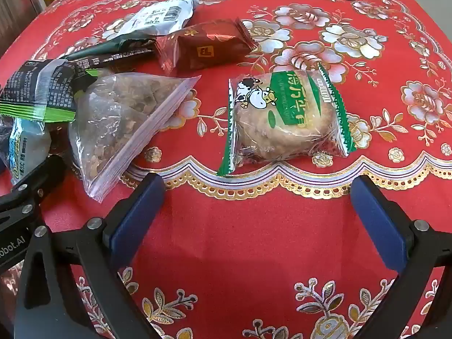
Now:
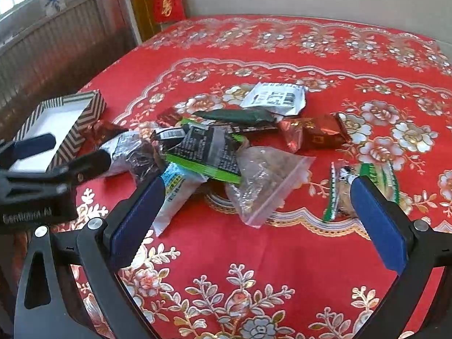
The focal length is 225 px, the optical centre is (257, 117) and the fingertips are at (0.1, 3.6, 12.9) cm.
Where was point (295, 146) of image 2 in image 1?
[170, 65]
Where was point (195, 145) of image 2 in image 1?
[21, 80]
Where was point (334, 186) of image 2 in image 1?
[232, 114]
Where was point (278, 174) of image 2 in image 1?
[139, 110]
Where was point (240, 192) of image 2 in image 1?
[81, 140]
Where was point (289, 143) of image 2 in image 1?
[163, 64]
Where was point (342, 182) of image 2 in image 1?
[241, 105]
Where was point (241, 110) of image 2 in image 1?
[111, 40]
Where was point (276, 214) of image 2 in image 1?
[147, 172]
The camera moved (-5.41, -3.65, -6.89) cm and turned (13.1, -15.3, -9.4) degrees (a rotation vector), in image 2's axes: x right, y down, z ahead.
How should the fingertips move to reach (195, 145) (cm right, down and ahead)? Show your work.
Same point in image 1: (21, 80)
Lens distortion: too large to triangulate
Estimated depth ≈ 17.5 cm
Right of the camera ≈ -5.0 cm
Down from the camera ≈ 2.3 cm
From the fingertips = (right, down, depth) − fingertips = (-5.0, 2.3, 17.5) − (0.1, 3.6, 12.9) = (-5.1, -1.3, 4.6) cm
Between the fingers? no
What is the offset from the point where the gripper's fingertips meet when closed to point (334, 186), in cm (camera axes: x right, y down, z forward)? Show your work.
Same point in image 1: (232, 114)
Lens distortion: too large to triangulate
Estimated depth ≈ 19.2 cm
Right of the camera ≈ 7.1 cm
Down from the camera ≈ 6.4 cm
From the fingertips = (right, down, depth) − fingertips = (7.1, 6.4, 19.2) − (0.1, 3.6, 12.9) = (7.0, 2.8, 6.3) cm
Between the fingers? no
